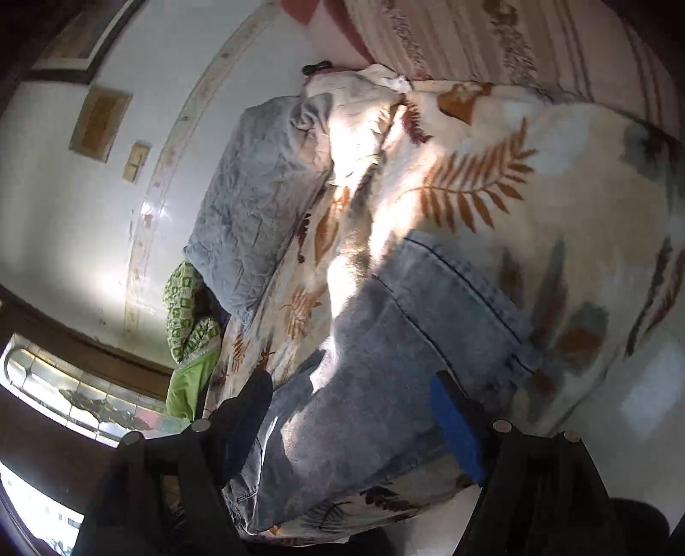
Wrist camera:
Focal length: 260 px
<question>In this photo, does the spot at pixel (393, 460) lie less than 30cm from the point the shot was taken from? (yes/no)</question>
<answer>Yes.</answer>
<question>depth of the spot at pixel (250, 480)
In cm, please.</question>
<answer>36.9cm.</answer>
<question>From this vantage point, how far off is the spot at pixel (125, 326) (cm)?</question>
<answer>112.9cm.</answer>
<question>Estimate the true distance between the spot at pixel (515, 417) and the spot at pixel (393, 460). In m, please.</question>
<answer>0.103m.</answer>
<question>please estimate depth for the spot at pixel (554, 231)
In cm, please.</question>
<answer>14.8cm.</answer>
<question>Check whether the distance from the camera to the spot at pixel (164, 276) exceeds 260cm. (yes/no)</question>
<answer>No.</answer>
